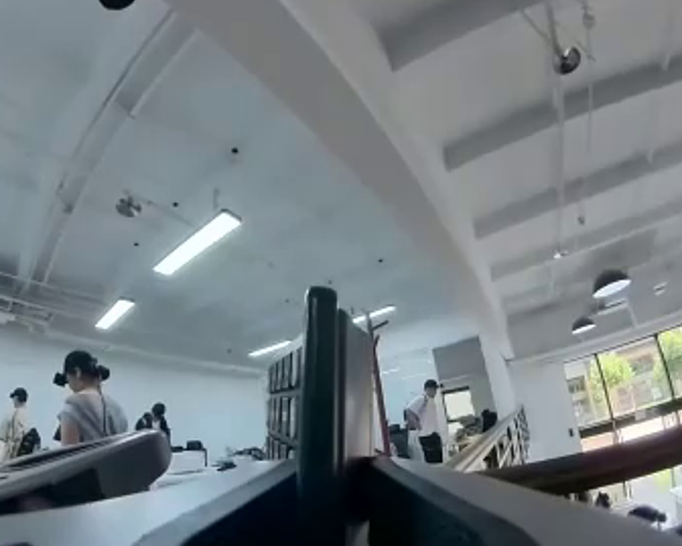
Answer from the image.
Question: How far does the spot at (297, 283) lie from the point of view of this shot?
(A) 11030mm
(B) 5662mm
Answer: (B)

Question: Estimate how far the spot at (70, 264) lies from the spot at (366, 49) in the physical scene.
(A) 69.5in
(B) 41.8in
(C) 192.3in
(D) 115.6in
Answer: (C)

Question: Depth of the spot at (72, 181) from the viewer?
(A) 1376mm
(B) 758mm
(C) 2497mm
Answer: (C)

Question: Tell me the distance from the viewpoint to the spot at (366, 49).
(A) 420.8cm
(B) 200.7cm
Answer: (B)

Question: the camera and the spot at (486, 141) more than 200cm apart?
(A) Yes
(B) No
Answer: (A)

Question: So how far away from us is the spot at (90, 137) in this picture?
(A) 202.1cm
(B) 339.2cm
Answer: (A)

